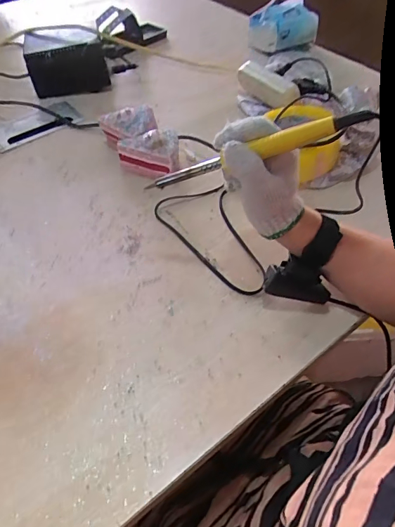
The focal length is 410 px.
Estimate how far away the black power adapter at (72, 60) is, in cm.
77.7
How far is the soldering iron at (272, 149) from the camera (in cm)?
40.0
